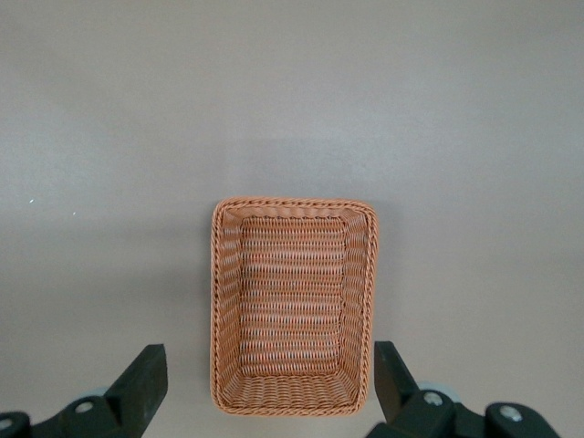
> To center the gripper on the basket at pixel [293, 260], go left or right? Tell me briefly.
Hmm, right.
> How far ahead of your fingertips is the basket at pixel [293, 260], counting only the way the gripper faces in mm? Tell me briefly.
Looks like 416 mm.
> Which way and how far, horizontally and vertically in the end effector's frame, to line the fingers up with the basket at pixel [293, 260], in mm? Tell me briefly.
It's 13 mm right and 55 mm down.
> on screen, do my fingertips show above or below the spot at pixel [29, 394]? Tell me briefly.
In the image, the fingertips are above the spot at pixel [29, 394].
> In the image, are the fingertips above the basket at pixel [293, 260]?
No.
